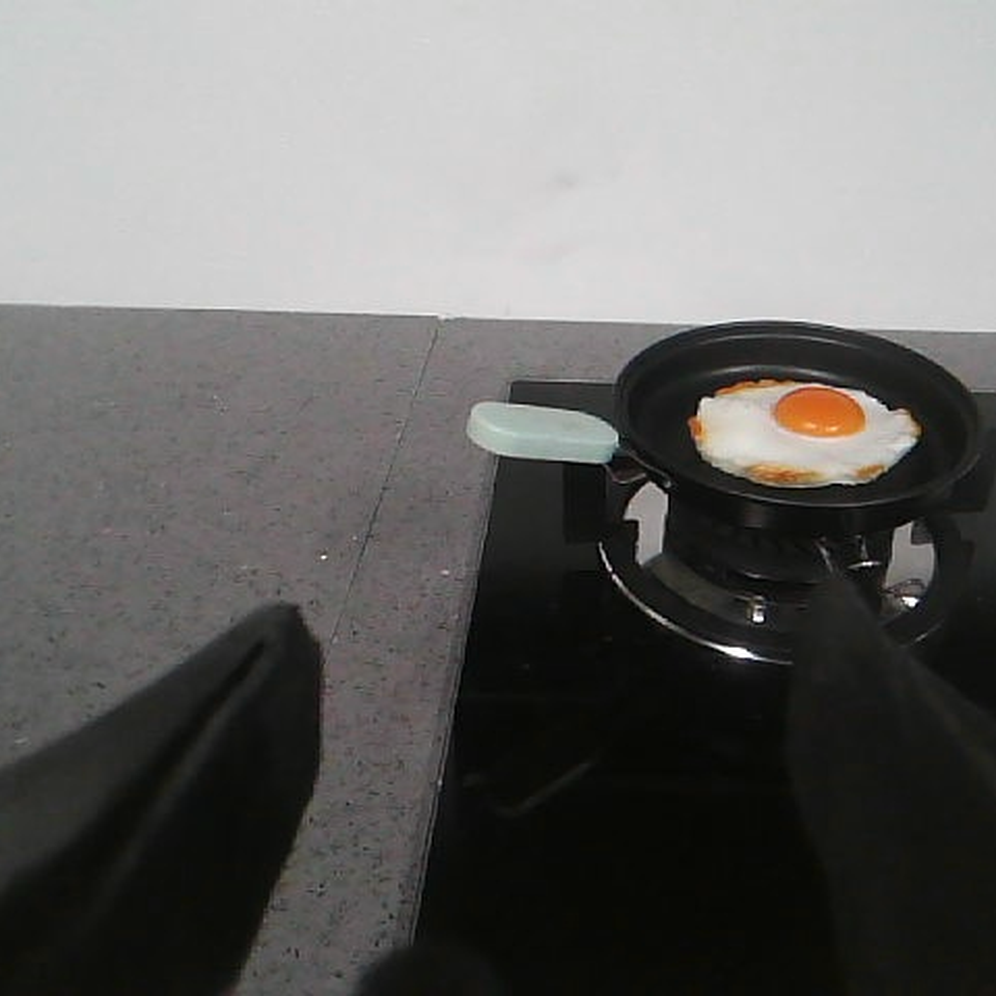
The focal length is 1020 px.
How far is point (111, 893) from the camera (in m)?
0.075
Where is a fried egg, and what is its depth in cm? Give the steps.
Location: (806, 430)
Edge pixels: (692, 433), (920, 433)
Size in pixels = 920 - 692 = 228 px
Actual size ≈ 10.5 cm
Depth = focal length × actual size / size in pixels = 1020 × 10.5 / 228 = 47.0 cm
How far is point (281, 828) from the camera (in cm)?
10.4
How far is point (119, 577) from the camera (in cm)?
49.6
